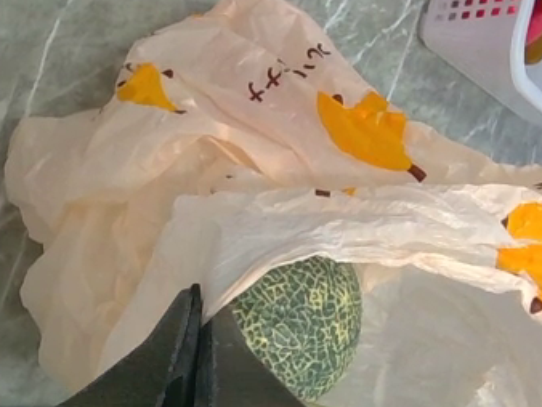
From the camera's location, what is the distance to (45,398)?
1.127 feet

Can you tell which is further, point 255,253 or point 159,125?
point 159,125

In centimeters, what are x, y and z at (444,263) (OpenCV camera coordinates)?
(4.8, 1.7, 17.6)

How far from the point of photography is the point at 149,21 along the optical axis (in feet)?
1.141

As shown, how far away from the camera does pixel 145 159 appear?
223 millimetres

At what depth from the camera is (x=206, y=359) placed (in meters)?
0.103

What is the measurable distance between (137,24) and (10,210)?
0.121 metres

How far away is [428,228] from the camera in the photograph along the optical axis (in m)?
0.177

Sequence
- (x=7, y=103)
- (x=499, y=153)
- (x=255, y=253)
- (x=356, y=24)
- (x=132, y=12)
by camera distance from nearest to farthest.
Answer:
(x=255, y=253) < (x=7, y=103) < (x=132, y=12) < (x=356, y=24) < (x=499, y=153)

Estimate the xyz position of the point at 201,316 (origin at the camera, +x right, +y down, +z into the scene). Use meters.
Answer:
(-0.014, 0.023, 0.127)

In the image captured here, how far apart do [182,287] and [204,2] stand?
26.3 centimetres

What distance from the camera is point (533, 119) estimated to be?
72.6 centimetres

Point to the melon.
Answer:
[297, 322]

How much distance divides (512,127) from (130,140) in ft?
2.041

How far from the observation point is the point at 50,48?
0.308 metres

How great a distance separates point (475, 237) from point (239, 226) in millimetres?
75

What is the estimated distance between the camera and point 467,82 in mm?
645
